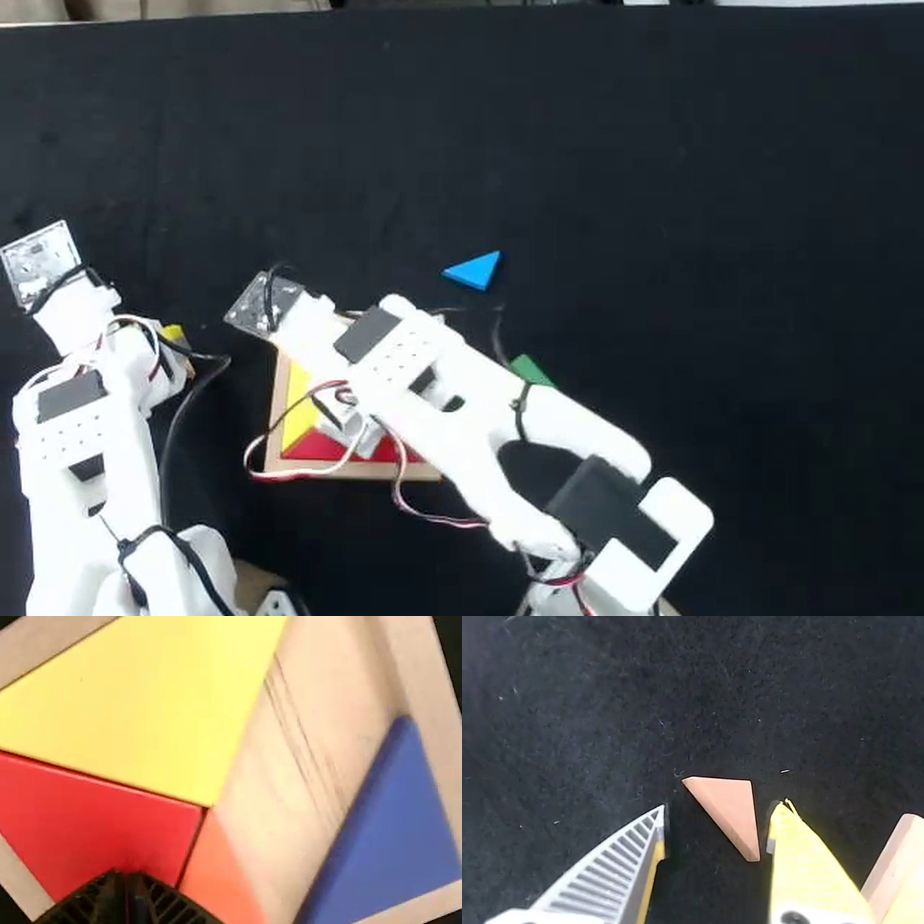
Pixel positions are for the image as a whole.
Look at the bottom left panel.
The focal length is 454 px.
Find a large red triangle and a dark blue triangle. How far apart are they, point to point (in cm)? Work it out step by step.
Large red triangle: pixel (61, 816), depth ≈ 11.4 cm
Dark blue triangle: pixel (389, 837), depth ≈ 11.8 cm
Gap in the image plane ≈ 8.4 cm
Depth gap = 11.8 − 11.4 = 0.4 cm
Total distance = √(gap in the image plane² + depth gap²) = √(8.4² + 0.4²) = 8.4 cm
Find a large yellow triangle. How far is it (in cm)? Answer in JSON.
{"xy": [142, 701], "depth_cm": 10.1}
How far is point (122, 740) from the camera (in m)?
0.105
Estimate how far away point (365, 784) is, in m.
0.115
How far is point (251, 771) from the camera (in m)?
0.114
